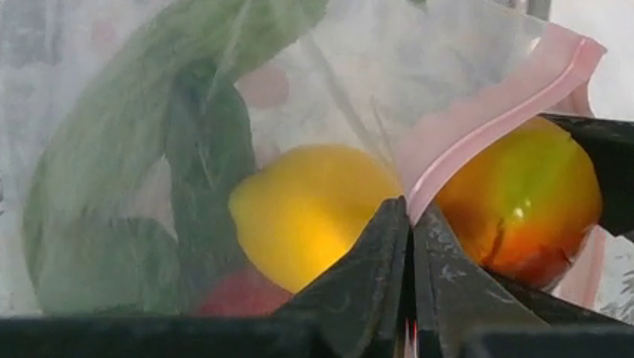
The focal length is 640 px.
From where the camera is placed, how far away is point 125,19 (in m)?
0.429

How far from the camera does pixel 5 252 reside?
0.428 metres

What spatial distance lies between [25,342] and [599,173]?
0.531 feet

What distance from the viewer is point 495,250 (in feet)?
0.459

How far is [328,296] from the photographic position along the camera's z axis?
0.089m

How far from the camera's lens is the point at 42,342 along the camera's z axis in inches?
1.43

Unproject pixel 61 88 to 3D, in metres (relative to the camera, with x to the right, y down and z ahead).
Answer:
(-0.158, -0.059, 0.426)

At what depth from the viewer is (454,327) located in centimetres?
7.7

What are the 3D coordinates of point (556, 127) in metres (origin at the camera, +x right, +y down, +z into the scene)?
(0.062, -0.013, 0.158)

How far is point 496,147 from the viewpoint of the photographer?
0.148 metres

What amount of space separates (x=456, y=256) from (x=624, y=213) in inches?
3.78

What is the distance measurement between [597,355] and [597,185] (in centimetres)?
14.0

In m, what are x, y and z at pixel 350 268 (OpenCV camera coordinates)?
(0.006, 0.014, 0.101)

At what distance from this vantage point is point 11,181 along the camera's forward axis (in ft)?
1.403

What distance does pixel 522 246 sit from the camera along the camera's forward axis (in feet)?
0.458
